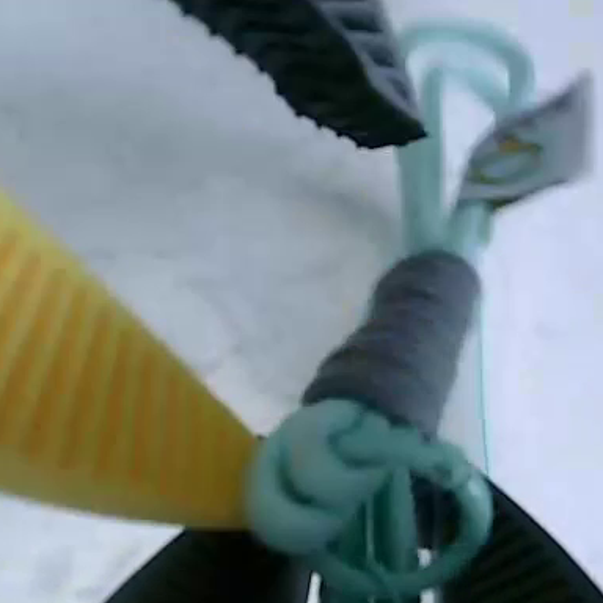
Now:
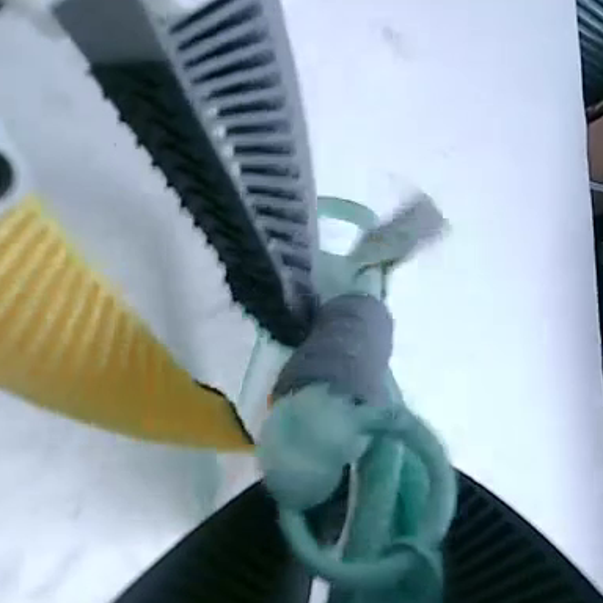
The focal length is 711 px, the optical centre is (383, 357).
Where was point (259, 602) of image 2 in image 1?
on the gripper
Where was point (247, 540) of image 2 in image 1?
on the gripper
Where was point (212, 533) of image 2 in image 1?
on the gripper
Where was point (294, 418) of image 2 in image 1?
moved
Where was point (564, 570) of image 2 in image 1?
on the gripper
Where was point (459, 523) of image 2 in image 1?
on the gripper
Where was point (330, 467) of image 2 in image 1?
moved
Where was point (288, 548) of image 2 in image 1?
on the gripper
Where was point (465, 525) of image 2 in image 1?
on the gripper
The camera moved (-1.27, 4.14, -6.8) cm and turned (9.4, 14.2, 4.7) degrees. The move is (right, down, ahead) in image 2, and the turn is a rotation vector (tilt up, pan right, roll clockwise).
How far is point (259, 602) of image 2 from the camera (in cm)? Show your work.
Match in image 1: it moves with the camera, so can't triangulate
Estimated depth ≈ 9.4 cm
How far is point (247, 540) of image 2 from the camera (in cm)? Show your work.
Match in image 1: it moves with the camera, so can't triangulate
Estimated depth ≈ 10.7 cm
